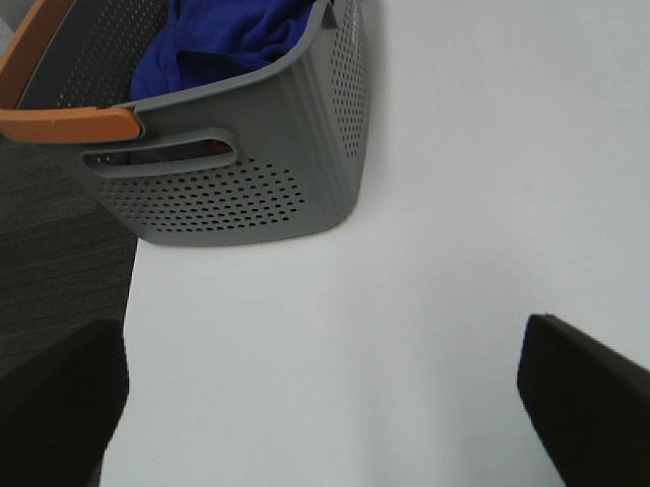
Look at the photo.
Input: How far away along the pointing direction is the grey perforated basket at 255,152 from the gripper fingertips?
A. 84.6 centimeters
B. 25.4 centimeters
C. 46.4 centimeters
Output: B. 25.4 centimeters
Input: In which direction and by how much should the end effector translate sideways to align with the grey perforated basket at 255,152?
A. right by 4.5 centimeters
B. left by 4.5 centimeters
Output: B. left by 4.5 centimeters
